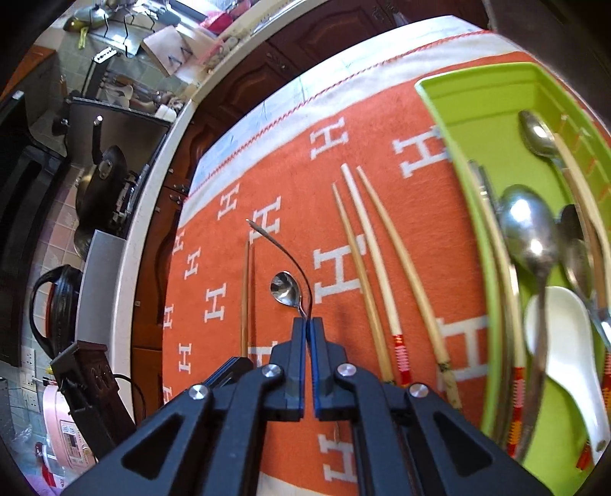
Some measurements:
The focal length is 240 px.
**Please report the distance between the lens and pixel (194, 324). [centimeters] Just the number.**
29.4

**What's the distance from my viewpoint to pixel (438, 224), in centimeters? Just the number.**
13.6

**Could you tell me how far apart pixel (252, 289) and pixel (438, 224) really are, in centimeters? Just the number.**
18.1

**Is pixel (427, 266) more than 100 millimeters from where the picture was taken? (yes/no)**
Yes.

